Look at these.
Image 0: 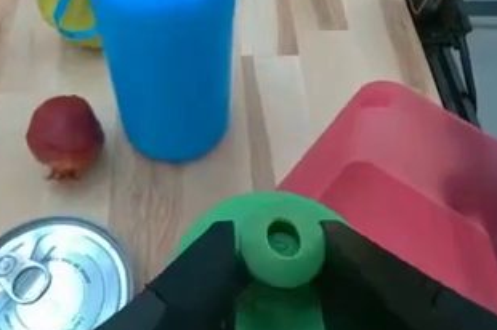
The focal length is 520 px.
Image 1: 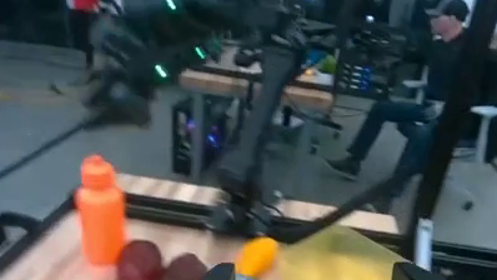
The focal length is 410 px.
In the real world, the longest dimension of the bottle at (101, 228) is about 0.20 m.
